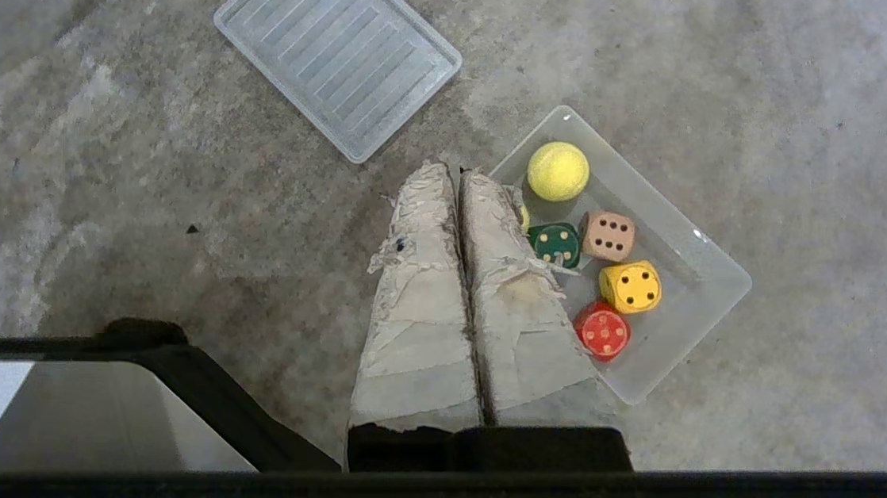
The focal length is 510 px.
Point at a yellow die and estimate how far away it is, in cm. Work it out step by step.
Location: (628, 281)
Opposite edges: (601, 293), (660, 283)
Span in the image = sqrt((660 - 601)^2 + (293 - 283)^2) = 60 px
True span ≈ 5.9 cm
Distance from the camera = focal length * true span / span in the image = 510 * 5.9 / 60 = 50.1 cm
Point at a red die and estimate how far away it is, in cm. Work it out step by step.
Location: (600, 326)
Opposite edges: (582, 311), (621, 350)
Span in the image = sqrt((621 - 582)^2 + (350 - 311)^2) = 55 px
True span ≈ 5.5 cm
Distance from the camera = focal length * true span / span in the image = 510 * 5.5 / 55 = 51.0 cm
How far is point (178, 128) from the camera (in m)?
0.631
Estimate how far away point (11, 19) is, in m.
0.662
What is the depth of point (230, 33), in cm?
63.9
